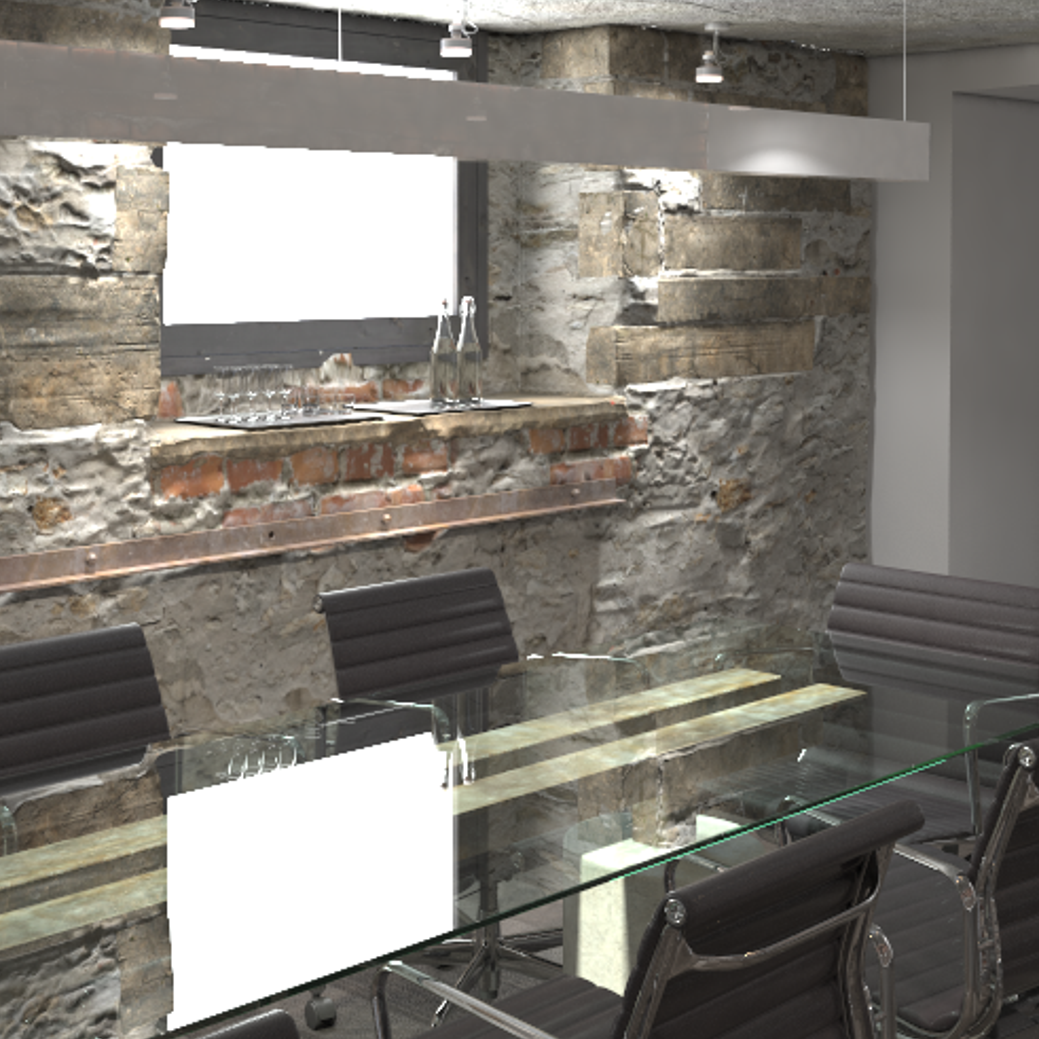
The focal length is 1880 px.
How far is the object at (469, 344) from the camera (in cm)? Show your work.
Edge pixels: (469, 296), (469, 406)
True size ≈ 29.8 cm
Size in pixels = 406 − 296 = 110 px
Distance = focal length × true size / size in pixels = 1880 × 29.8 / 110 = 509.3 cm
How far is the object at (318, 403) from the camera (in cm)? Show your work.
Edge pixels: (283, 400), (354, 402)
True size ≈ 18.0 cm
Size in pixels = √((354 − 283)² + (402 − 400)²) = 71 px
Distance = focal length × true size / size in pixels = 1880 × 18.0 / 71 = 476.6 cm
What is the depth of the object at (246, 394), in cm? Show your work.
Edge pixels: (214, 394), (294, 394)
True size ≈ 19.6 cm
Size in pixels = 294 − 214 = 80 px
Distance = focal length × true size / size in pixels = 1880 × 19.6 / 80 = 460.6 cm
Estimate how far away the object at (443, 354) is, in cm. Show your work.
Edge pixels: (444, 300), (443, 409)
True size ≈ 29.0 cm
Size in pixels = √((444 − 443)² + (409 − 300)²) = 109 px
Distance = focal length × true size / size in pixels = 1880 × 29.0 / 109 = 500.2 cm
